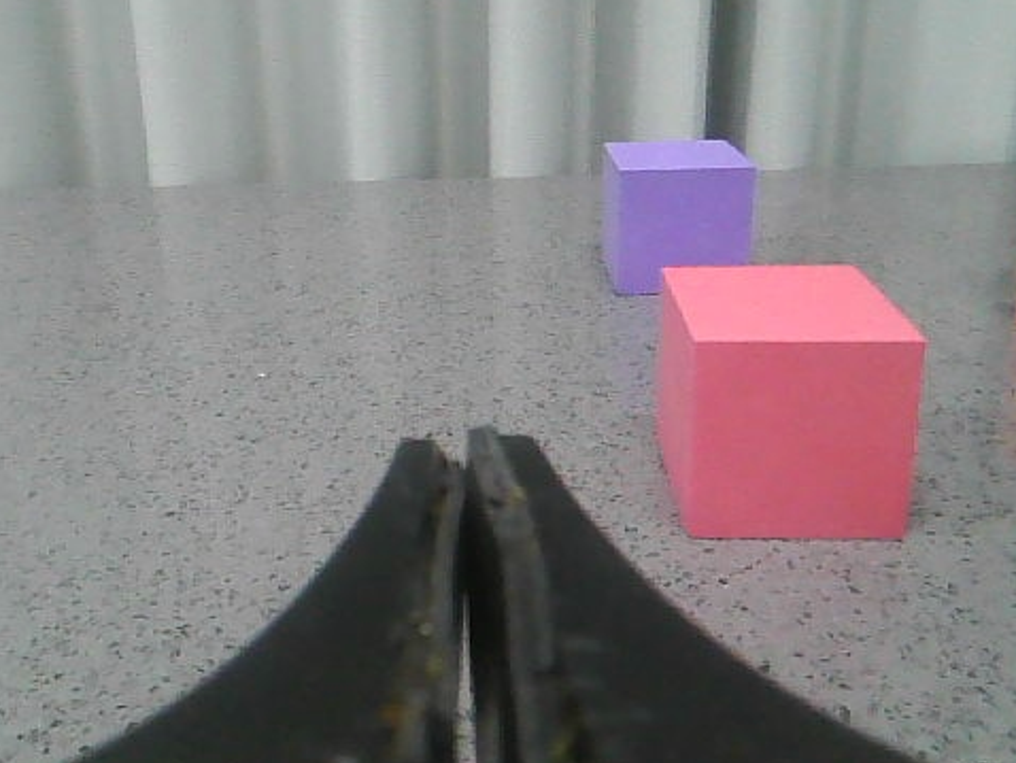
Q: check: width of the red-pink cube at x=787, y=364 < 0.044 m?
A: No.
Q: Between the red-pink cube at x=787, y=364 and the purple cube at x=679, y=194, which is at greater depth? Use a full sentence.
A: Comparing the purple cube at x=679, y=194 and the red-pink cube at x=787, y=364, the more distant object is the purple cube.
